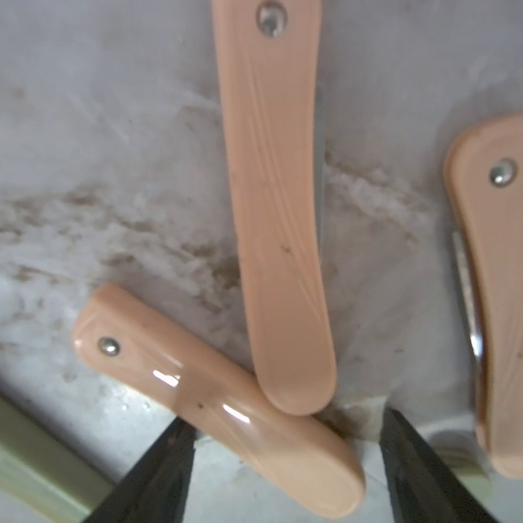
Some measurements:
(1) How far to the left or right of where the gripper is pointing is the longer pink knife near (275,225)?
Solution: Roughly 0.004 m to the left.
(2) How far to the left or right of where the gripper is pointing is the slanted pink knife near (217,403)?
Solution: Roughly 0.021 m to the left.
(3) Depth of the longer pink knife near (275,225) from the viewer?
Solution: Its depth is about 0.069 m.
